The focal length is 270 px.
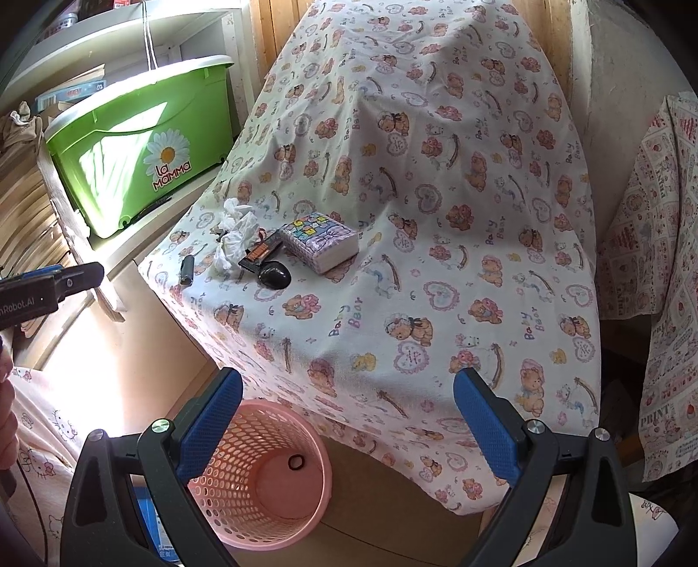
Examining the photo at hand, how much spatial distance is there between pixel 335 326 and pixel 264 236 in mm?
162

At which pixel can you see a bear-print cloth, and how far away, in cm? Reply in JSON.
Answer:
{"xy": [415, 217], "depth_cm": 29.4}

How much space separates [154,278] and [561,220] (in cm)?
55.4

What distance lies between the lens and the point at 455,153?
0.827 feet

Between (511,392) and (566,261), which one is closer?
(511,392)

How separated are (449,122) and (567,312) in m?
0.241

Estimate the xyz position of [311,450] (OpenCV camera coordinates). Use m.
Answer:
(-0.074, 0.310, 0.462)

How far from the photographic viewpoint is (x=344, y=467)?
1.478 feet

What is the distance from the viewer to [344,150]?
289mm

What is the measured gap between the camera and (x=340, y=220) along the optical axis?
31.9 centimetres

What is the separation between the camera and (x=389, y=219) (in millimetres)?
283

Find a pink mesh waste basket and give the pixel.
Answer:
(261, 475)

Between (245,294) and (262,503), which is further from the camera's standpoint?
(262,503)

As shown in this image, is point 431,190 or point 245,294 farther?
point 431,190

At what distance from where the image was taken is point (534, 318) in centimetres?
20.2

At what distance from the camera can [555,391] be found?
0.151 metres

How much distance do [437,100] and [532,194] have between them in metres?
0.170

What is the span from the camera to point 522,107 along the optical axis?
0.815ft

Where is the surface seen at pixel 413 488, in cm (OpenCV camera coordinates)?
(12.8, 38.0, 41.2)
